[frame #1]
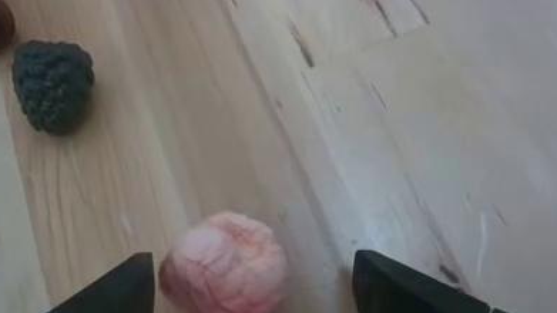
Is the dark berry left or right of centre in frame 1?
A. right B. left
B.
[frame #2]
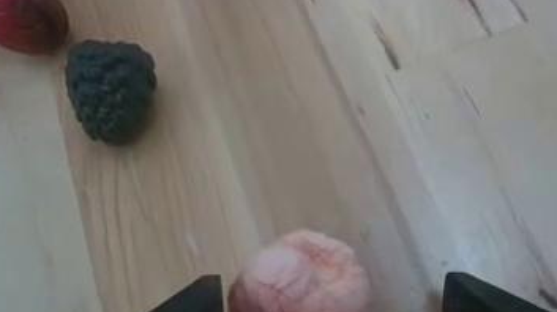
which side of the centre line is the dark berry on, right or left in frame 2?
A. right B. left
B.
